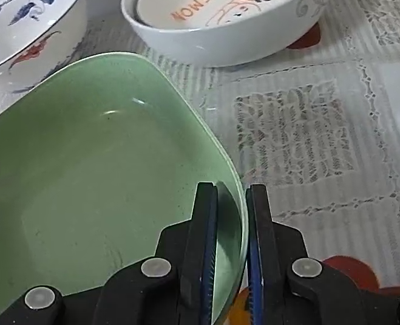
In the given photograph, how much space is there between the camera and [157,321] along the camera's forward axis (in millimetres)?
72

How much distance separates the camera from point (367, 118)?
0.24 metres

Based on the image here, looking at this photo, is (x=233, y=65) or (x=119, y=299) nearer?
(x=119, y=299)

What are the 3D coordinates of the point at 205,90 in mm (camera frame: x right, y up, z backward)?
(4, 59, -307)

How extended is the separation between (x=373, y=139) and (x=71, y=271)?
19.7 centimetres

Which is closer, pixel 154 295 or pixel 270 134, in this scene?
pixel 154 295

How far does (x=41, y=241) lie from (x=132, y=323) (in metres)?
0.11

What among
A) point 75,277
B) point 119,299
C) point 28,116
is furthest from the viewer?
point 28,116

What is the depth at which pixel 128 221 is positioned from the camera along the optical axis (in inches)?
5.71

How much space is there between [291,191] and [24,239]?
15.8 cm

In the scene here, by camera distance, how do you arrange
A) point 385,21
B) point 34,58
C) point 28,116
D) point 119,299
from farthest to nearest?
point 34,58 > point 385,21 > point 28,116 > point 119,299

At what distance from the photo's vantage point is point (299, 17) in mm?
246

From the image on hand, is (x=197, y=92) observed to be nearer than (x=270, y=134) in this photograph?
No

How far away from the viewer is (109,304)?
0.07 metres

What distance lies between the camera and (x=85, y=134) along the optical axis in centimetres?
17.3

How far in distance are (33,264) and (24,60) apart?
0.23 m

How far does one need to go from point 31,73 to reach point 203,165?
0.27m

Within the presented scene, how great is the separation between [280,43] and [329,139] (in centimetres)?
8.2

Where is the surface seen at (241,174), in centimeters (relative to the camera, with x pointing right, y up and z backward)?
(2.8, -0.8, -25.1)

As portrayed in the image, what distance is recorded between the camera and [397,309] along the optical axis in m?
0.07

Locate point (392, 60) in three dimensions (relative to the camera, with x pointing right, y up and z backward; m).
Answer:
(0.149, 0.075, -0.253)

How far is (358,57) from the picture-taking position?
270 mm

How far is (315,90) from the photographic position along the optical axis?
26.4 centimetres
